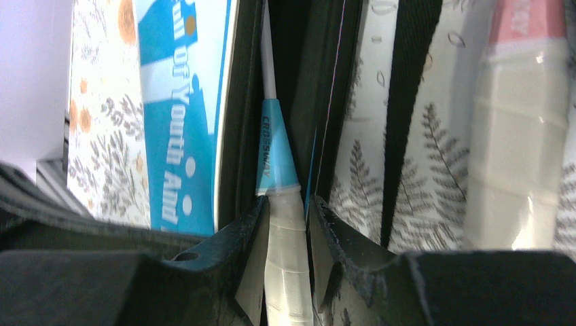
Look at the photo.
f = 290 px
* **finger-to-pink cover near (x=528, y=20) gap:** 4.5 in
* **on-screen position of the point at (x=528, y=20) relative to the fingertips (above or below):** above
